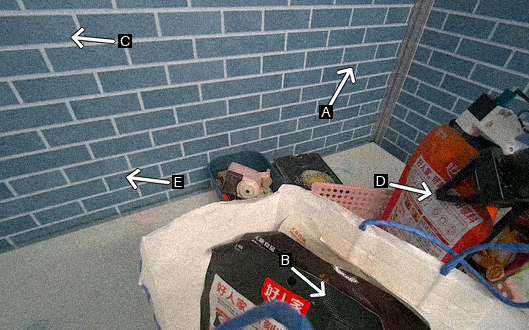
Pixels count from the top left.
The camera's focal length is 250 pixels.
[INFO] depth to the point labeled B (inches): 7.0
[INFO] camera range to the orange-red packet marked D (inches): 15.0
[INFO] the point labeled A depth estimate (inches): 30.1
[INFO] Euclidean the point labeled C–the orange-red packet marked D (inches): 24.2
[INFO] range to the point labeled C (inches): 17.2
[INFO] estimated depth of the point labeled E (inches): 22.9
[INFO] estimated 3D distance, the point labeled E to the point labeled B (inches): 21.4
